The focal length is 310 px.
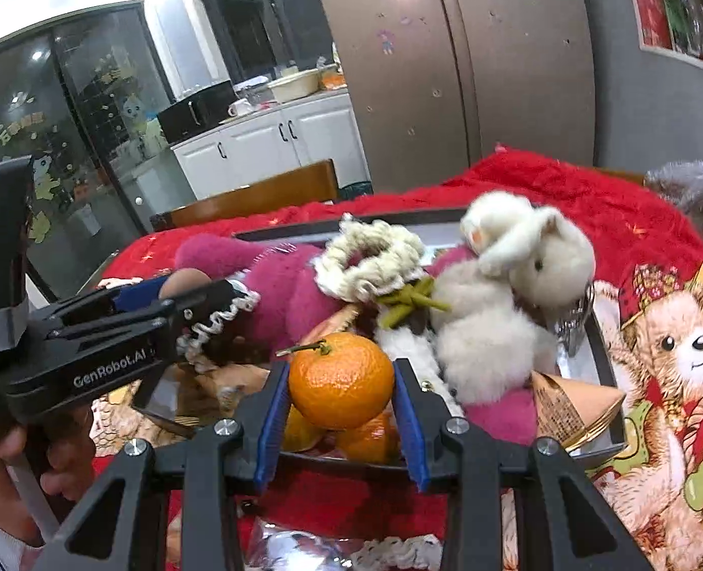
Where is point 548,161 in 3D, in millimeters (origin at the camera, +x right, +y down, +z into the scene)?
(240, -149, 301)

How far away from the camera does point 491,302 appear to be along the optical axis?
0.14 meters

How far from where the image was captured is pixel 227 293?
17.2 centimetres

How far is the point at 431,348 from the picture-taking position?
144mm

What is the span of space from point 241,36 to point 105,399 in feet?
7.41

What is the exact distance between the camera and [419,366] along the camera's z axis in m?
0.13

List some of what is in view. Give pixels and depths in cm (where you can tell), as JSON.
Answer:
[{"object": "tangerine", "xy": [341, 378], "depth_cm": 9.8}, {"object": "cream knitted ring", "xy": [371, 262]}, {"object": "crinkled clear wrapper", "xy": [299, 560]}, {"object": "tan paper cone", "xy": [572, 409], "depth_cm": 10.5}, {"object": "white plush rabbit", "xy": [512, 292]}]

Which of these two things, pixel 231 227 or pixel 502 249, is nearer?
pixel 502 249

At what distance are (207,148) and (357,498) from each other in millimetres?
1991

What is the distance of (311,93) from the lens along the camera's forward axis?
144.0cm

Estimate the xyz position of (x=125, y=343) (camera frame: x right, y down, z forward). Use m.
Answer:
(-0.088, 0.023, 0.097)

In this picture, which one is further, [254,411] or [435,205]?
[435,205]

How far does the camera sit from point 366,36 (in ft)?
2.53

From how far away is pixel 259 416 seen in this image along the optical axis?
0.08m

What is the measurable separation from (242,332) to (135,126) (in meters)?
2.16

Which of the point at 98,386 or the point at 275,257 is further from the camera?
the point at 275,257

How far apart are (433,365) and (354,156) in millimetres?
1562

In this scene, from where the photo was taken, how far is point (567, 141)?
2.662 feet
